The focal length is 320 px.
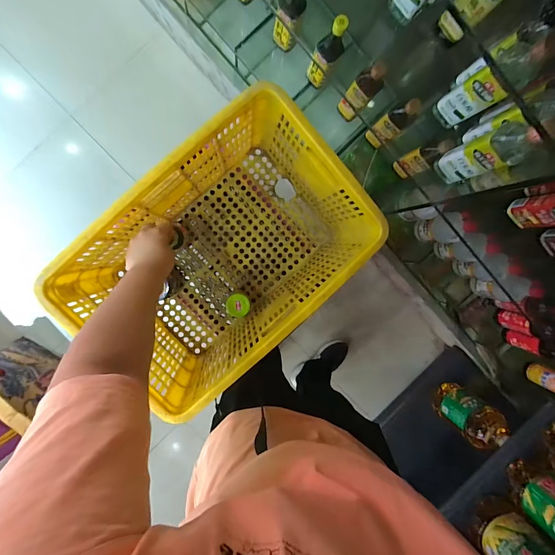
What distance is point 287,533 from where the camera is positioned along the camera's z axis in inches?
9.31

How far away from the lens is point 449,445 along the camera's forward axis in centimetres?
130.0

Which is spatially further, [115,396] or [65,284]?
[65,284]

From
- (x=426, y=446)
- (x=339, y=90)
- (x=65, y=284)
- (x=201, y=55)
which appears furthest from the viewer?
(x=426, y=446)

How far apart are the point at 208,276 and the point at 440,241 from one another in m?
0.687

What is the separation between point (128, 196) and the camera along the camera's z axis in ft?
1.836

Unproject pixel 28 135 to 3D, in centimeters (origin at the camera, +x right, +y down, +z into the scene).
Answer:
(-133.1, -76.1, 173.1)

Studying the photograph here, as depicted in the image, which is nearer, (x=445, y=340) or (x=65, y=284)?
(x=65, y=284)

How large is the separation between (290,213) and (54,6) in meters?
1.367

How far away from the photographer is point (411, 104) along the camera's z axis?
772mm

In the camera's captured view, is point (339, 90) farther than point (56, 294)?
Yes

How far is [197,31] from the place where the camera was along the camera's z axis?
1125 millimetres

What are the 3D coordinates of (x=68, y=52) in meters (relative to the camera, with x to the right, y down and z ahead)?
(-0.870, -0.938, 1.349)

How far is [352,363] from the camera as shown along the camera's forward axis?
1.494 meters

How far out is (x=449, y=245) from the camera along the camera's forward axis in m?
0.947

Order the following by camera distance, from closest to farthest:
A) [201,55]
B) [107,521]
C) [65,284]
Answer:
[107,521], [65,284], [201,55]

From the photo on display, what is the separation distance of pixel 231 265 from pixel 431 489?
1183 mm

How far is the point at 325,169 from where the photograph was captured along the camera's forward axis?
0.640m

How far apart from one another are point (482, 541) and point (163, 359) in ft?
3.415

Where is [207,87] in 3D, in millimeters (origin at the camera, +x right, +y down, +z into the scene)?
(-284, -767, 1311)

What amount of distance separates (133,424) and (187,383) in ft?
1.486

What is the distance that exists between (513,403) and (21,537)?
62.47 inches

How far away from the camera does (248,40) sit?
3.285 ft
